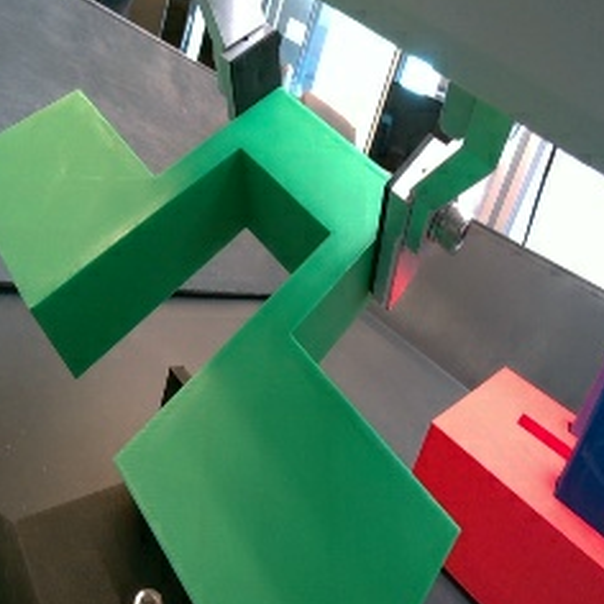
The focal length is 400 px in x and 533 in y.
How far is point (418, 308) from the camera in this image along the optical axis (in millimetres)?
538

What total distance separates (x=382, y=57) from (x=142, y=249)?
2.666 m

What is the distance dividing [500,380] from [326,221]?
302mm

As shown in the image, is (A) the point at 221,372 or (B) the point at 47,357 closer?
(A) the point at 221,372

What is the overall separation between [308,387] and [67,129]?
0.107 meters

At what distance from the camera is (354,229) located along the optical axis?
12.1 cm

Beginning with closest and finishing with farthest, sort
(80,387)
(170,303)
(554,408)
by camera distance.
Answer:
1. (80,387)
2. (170,303)
3. (554,408)

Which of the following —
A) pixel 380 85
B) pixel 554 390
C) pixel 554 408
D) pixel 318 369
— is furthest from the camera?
pixel 380 85

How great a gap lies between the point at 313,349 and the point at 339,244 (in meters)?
0.025

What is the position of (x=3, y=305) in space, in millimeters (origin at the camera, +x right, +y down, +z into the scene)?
(-181, 2, 238)

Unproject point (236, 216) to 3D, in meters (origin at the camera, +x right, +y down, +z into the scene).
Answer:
(-0.024, -0.024, 0.148)

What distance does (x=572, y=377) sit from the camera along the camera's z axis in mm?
441

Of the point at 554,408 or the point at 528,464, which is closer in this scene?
the point at 528,464

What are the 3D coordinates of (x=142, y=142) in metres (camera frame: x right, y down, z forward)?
(-0.142, -0.107, 0.351)

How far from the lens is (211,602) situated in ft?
0.250

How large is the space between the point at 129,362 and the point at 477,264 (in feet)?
1.387

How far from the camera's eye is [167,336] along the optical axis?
29.4 centimetres

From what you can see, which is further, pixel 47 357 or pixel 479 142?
pixel 47 357

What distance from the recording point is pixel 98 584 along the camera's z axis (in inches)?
5.23

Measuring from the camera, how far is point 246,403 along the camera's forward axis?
0.094 meters

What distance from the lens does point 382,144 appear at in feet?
9.870

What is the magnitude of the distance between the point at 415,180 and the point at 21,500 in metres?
0.168

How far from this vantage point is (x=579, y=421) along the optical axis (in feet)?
1.057
